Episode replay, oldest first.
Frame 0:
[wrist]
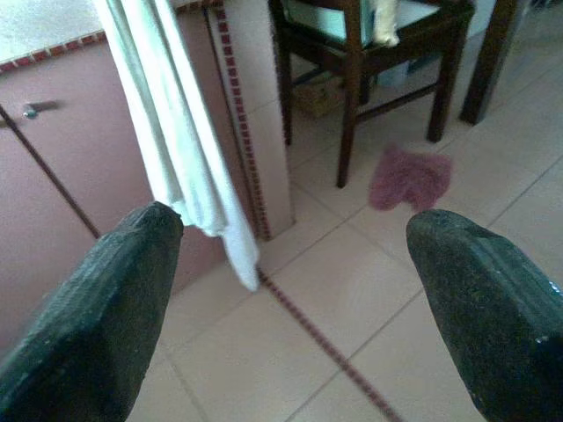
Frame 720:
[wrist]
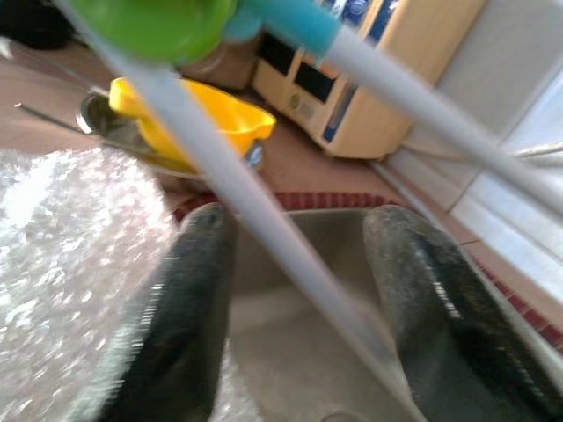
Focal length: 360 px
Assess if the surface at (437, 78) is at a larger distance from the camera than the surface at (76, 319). Yes
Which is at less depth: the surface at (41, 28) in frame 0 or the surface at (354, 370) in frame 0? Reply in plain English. The nearer to the camera, of the surface at (41, 28) in frame 0 and the surface at (354, 370) in frame 0, is the surface at (41, 28) in frame 0.
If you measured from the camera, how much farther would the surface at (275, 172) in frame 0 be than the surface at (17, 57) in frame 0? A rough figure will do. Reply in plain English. The front-to-back separation from the surface at (17, 57) in frame 0 back to the surface at (275, 172) in frame 0 is 417 mm.
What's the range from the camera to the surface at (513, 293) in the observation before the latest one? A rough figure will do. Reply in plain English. Relative to the camera, the surface at (513, 293) in the observation before the latest one sits at a depth of 61 mm.
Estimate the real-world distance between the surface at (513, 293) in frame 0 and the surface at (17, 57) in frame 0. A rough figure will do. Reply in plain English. The distance of the surface at (513, 293) in frame 0 from the surface at (17, 57) in frame 0 is about 571 mm.
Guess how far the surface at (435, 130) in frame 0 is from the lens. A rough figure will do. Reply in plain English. Seen from the camera, the surface at (435, 130) in frame 0 lies at a depth of 1234 mm.
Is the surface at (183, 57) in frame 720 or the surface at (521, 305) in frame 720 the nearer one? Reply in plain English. Looking at the surface at (183, 57) in frame 720 and the surface at (521, 305) in frame 720, the camera sits closer to the surface at (183, 57) in frame 720.
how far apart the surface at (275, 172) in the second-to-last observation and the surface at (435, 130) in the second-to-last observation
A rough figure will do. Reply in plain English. The segment joining the surface at (275, 172) in the second-to-last observation and the surface at (435, 130) in the second-to-last observation has a length of 693 mm.
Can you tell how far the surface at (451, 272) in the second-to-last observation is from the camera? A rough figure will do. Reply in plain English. The surface at (451, 272) in the second-to-last observation lies at roughly 77 mm from the camera.
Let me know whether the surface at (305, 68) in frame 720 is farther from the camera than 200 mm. Yes
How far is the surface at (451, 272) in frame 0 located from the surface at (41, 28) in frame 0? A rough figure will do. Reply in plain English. As the crow flies, the surface at (451, 272) in frame 0 to the surface at (41, 28) in frame 0 is 542 mm.
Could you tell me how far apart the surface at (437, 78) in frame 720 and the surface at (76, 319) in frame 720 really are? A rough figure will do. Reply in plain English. In the real scene, the surface at (437, 78) in frame 720 and the surface at (76, 319) in frame 720 are separated by 504 mm, point to point.
